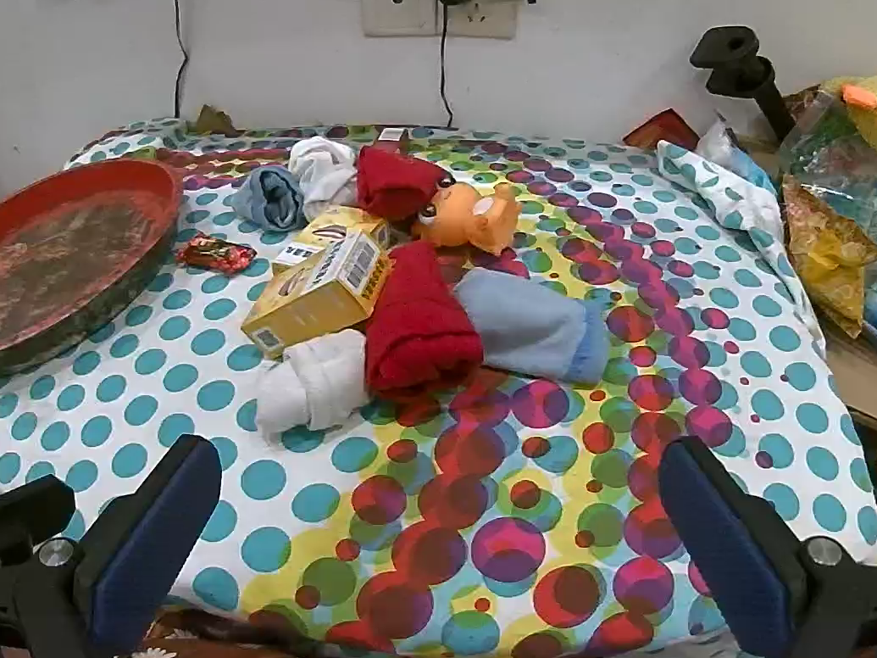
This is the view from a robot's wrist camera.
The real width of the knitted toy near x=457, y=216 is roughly 4.5 cm.
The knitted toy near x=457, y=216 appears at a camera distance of 38.3 cm.
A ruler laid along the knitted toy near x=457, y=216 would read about 6.9 cm.
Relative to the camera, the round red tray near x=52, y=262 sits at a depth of 41.5 cm.
